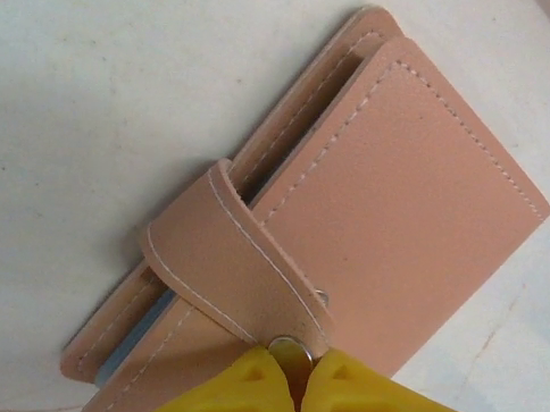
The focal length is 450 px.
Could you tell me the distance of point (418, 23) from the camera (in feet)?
0.309

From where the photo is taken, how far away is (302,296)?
8.6cm

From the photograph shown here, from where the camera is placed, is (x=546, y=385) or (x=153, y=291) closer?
(x=153, y=291)

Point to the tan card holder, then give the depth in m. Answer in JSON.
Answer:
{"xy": [405, 188], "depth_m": 0.090}

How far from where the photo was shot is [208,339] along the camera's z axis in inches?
3.52

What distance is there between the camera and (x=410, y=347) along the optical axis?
0.116 metres

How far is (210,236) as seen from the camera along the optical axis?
0.265ft

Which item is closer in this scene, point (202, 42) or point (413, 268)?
point (202, 42)

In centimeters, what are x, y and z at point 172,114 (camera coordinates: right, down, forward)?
(-1.9, -1.7, 8.5)

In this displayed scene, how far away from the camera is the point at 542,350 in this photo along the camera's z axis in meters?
0.195

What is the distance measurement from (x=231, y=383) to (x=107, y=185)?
0.044m

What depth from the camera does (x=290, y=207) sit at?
3.32 inches

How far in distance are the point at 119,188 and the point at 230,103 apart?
1.07 inches

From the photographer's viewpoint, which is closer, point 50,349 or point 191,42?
point 191,42

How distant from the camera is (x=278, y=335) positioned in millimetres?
88

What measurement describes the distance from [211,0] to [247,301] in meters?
0.055

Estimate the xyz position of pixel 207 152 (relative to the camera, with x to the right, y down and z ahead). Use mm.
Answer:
(-14, -11, 91)
